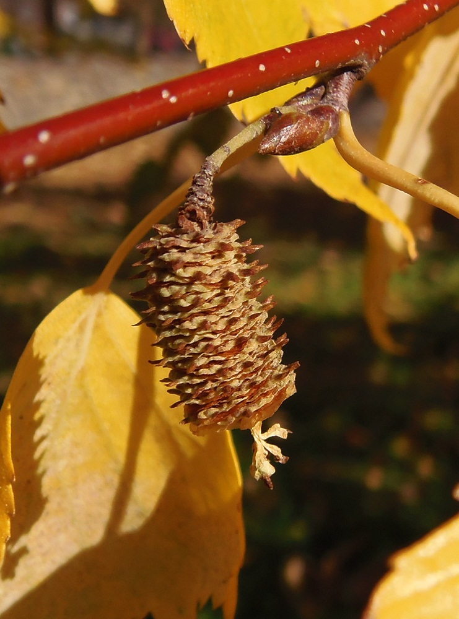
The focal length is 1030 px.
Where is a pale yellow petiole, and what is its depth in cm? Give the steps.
Pixel: (178, 196)
Edges: (87, 289), (262, 123)
Apparent size = √((262 − 87)² + (289 − 123)²) = 241 px
Actual size ≈ 2.4 cm
Distance = focal length × actual size ÷ apparent size = 1030 × 2.4 ÷ 241 = 10.3 cm
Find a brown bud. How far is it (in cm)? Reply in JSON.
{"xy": [300, 130], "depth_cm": 8.9}
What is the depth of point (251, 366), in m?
0.098
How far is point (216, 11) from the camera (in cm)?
10.2
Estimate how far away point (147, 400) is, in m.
0.110
